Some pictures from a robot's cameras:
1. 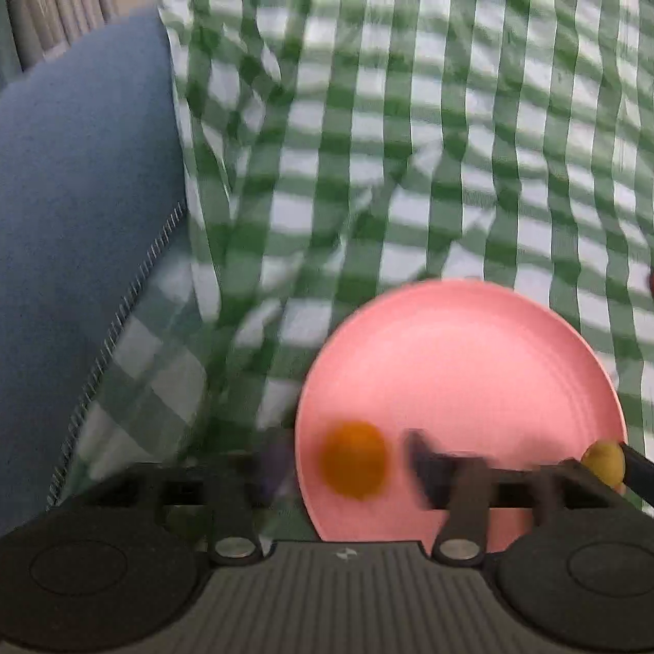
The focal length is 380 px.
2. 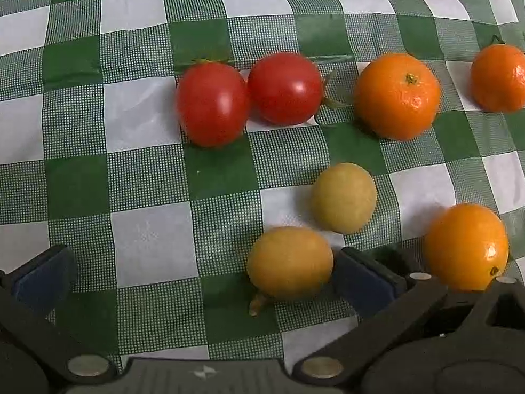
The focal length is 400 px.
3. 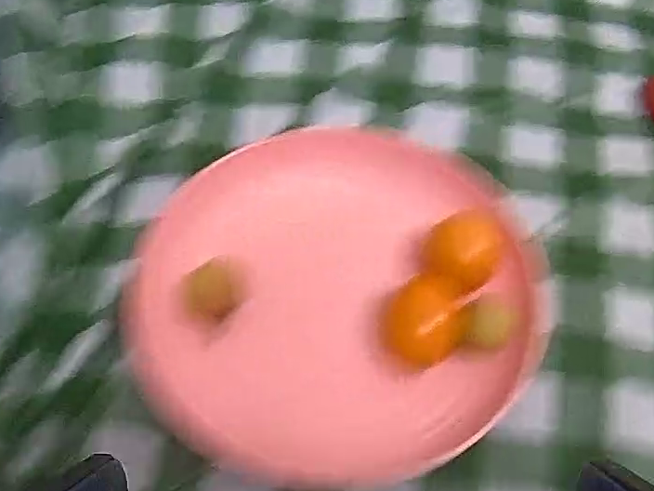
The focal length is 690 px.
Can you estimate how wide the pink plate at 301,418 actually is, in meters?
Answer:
0.203 meters.
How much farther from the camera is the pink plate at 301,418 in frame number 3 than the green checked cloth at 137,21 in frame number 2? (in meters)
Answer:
0.133 meters.
